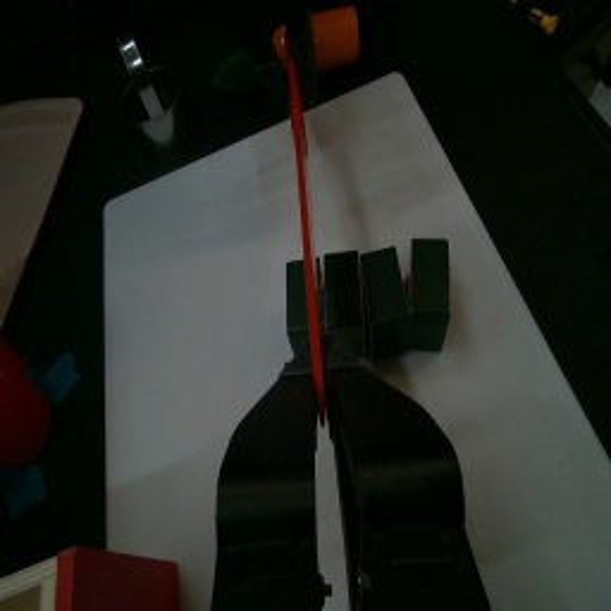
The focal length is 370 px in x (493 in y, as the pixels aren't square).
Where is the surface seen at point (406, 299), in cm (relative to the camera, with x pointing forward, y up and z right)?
(20.1, 0.5, 5.5)

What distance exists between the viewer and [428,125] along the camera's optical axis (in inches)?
11.09

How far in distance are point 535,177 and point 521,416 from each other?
0.131 m

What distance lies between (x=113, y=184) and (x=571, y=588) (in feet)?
1.244

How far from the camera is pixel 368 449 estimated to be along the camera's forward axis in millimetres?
78

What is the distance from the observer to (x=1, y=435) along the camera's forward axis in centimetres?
21.3

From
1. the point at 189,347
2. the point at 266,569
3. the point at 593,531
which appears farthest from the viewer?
the point at 189,347

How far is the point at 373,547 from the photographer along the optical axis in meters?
0.075

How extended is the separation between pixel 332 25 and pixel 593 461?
11.56 inches

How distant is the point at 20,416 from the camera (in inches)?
8.76

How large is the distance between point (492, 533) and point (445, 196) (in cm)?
16.3

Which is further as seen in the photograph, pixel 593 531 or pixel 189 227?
pixel 189 227

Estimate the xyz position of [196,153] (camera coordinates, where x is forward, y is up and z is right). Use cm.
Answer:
(31.7, 10.2, -9.4)

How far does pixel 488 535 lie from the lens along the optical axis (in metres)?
0.186

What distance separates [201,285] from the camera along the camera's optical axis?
27.0 centimetres

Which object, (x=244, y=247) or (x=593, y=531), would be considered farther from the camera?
(x=244, y=247)

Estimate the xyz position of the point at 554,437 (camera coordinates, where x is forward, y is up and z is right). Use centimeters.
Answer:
(19.7, -5.1, 13.5)

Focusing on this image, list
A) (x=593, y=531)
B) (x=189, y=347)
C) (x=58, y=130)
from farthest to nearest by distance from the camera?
(x=58, y=130) > (x=189, y=347) > (x=593, y=531)

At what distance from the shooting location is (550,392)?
8.06 inches

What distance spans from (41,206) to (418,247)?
332 millimetres

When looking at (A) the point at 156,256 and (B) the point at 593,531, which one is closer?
(B) the point at 593,531

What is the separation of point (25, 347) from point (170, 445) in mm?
144

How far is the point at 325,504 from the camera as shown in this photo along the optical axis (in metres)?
0.202
